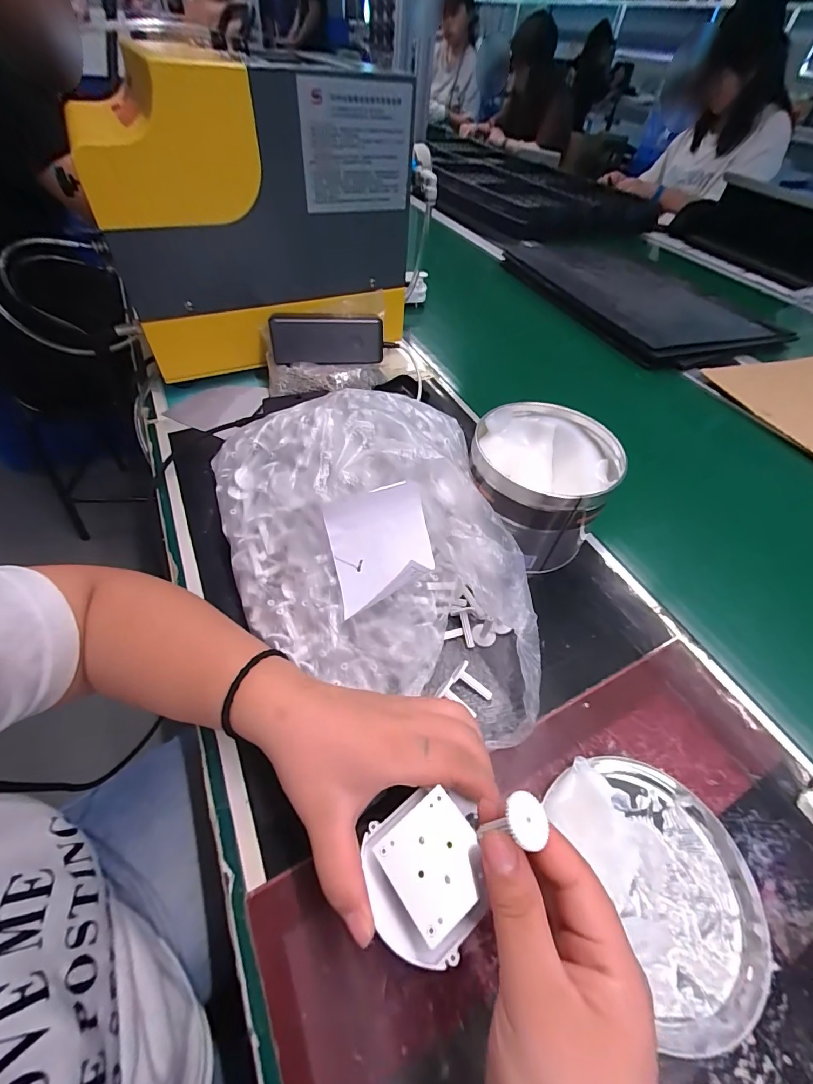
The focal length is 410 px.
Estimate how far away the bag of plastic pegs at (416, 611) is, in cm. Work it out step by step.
Edges: (228, 437), (520, 742)
Actual size ≈ 32.3 cm
Size in the image = sqrt((520 - 228)^2 + (742 - 437)^2) = 422 px
Depth = focal length * actual size / size in the image = 410 * 32.3 / 422 = 31.4 cm
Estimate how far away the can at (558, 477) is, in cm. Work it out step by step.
Edges: (545, 402), (545, 573)
Actual size ≈ 16.2 cm
Size in the image = 573 - 402 = 171 px
Depth = focal length * actual size / size in the image = 410 * 16.2 / 171 = 38.8 cm
